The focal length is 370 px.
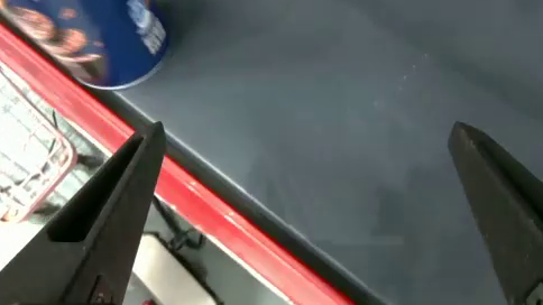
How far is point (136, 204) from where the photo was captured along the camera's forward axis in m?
0.102

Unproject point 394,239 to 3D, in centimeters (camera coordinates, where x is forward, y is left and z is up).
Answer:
(18.6, -6.3, -4.4)

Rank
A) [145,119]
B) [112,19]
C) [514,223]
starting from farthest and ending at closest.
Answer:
[145,119] → [112,19] → [514,223]

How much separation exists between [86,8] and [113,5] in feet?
0.040

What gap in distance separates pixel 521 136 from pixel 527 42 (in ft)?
0.209

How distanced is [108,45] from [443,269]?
0.199 m

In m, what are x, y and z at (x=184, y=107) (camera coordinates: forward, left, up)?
(0.211, 0.049, 0.026)

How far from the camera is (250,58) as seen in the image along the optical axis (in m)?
0.220

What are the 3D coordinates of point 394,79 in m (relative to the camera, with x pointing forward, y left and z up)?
(0.214, -0.072, 0.043)

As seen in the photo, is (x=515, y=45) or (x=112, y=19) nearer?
(x=112, y=19)

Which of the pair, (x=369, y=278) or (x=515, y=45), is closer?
(x=369, y=278)

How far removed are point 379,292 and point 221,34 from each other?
0.557ft

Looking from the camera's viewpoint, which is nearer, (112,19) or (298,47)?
(112,19)

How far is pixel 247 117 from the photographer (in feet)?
0.683

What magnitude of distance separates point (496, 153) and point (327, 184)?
0.100 meters

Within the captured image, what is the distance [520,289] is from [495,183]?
26mm

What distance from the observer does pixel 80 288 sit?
71mm

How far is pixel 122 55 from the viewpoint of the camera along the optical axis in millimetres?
191

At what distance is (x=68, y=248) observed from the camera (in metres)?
0.076

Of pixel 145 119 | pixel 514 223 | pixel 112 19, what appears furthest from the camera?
pixel 145 119

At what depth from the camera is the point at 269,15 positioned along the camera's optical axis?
0.751 ft

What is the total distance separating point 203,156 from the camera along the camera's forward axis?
0.202 metres

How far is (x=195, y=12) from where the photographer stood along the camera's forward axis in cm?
23.1
